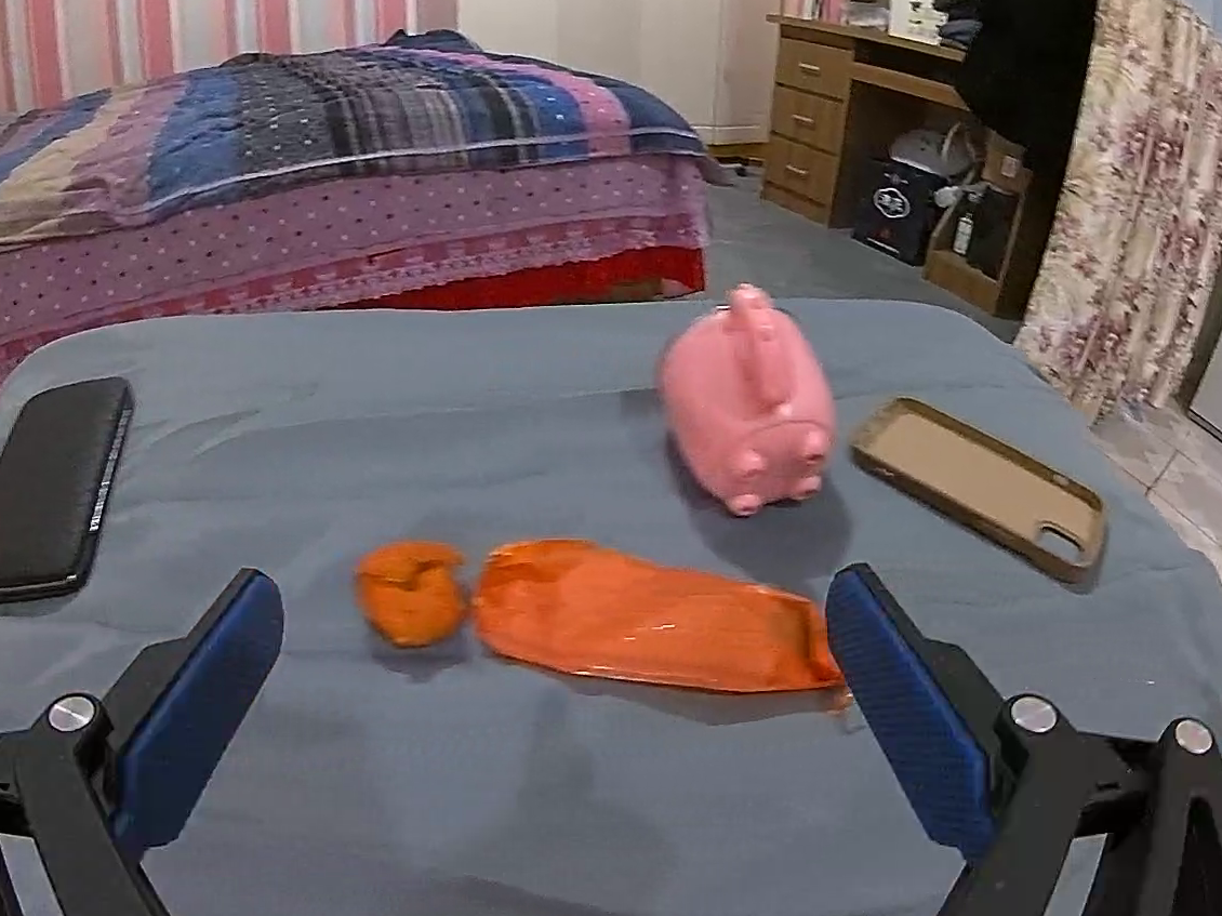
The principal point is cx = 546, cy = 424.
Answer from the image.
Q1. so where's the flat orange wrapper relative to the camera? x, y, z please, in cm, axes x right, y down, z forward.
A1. 3.7, 8.6, 23.7

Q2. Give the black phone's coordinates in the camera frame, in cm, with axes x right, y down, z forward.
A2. -25.0, 4.9, 26.4

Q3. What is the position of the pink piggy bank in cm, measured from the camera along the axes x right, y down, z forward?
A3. 8.3, 0.6, 26.5

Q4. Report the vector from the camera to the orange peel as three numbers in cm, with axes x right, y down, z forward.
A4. -4.9, 7.4, 22.9

